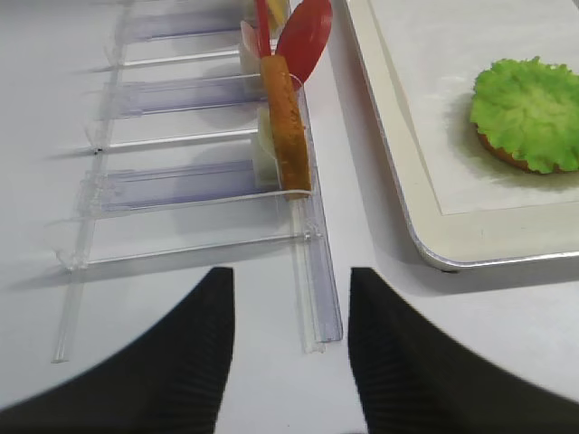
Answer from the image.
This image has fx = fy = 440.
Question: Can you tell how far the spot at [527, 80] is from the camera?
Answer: 0.365 metres

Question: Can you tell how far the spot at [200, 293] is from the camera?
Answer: 0.099 metres

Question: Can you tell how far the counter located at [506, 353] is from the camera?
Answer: 0.269 metres

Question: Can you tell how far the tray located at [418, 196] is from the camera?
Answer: 0.333 metres

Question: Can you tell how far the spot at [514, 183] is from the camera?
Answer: 0.334 metres

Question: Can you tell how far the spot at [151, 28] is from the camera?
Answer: 0.468 metres

